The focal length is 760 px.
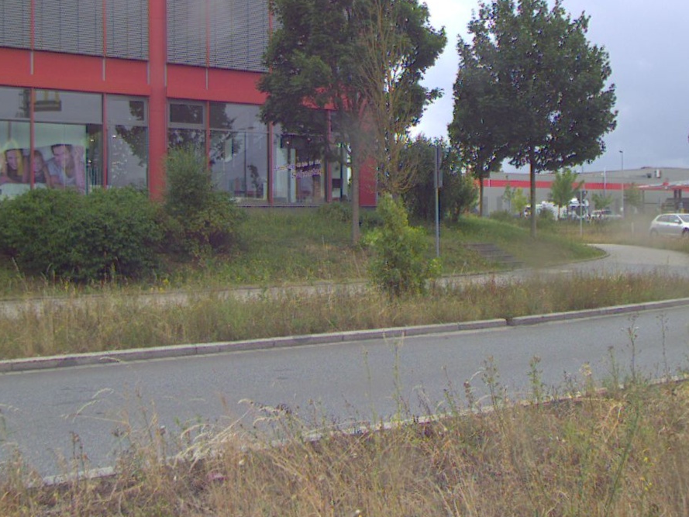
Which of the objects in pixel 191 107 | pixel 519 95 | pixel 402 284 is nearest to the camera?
pixel 402 284

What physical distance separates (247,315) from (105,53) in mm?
16260

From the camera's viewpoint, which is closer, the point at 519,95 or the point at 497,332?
the point at 497,332

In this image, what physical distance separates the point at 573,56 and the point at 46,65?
643 inches

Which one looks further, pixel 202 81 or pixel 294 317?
pixel 202 81

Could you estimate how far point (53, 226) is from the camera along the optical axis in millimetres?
14642

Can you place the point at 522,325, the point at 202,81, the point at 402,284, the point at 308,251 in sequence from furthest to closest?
the point at 202,81 > the point at 308,251 > the point at 402,284 > the point at 522,325

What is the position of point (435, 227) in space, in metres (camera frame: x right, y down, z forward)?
(2.96, -1.00, 25.29)

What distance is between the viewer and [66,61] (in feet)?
74.8

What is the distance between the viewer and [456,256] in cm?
2124

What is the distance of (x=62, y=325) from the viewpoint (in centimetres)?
924

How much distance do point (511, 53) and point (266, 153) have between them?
8.83m

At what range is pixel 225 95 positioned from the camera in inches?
1011

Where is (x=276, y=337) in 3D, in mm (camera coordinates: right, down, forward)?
(-886, 977, 9877)

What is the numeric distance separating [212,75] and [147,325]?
17.8 metres

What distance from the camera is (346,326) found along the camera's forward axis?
10.5 meters

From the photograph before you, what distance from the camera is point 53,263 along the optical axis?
49.4 ft

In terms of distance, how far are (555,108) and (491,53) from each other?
3.01 m

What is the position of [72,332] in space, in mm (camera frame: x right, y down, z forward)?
(-3303, 871, 9089)

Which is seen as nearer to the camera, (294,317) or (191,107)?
(294,317)

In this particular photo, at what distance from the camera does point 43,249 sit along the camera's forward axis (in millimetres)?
14830

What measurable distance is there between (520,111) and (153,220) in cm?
1259

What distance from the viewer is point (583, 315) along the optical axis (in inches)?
495
